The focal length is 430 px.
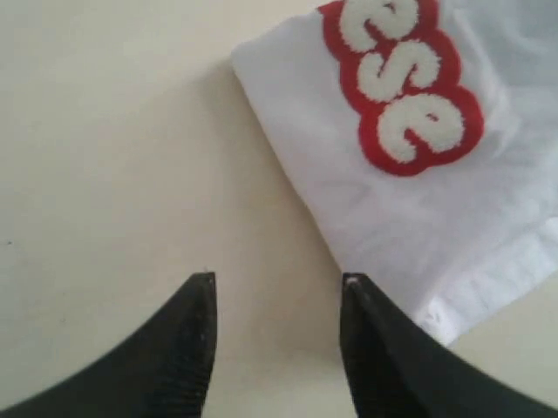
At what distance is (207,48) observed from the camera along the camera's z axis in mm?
340

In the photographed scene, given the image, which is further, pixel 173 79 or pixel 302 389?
pixel 173 79

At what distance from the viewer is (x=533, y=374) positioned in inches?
11.64

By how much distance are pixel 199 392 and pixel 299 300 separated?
0.648 ft

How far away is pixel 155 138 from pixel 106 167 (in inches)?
1.54

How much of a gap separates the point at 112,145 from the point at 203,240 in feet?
0.311

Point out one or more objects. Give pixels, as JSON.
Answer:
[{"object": "red logo", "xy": [404, 96]}]

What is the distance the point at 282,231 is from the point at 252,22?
17.4cm

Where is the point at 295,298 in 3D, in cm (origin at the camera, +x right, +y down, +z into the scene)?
(1.2, 7.4, 29.1)

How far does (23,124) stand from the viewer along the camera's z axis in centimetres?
30.5

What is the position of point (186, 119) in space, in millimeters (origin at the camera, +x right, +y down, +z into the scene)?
(-68, -52, 320)

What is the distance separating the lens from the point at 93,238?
11.33 inches

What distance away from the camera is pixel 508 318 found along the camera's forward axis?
305mm

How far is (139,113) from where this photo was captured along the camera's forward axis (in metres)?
0.317

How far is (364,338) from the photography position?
95mm

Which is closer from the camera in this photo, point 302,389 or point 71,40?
point 302,389

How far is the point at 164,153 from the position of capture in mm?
310
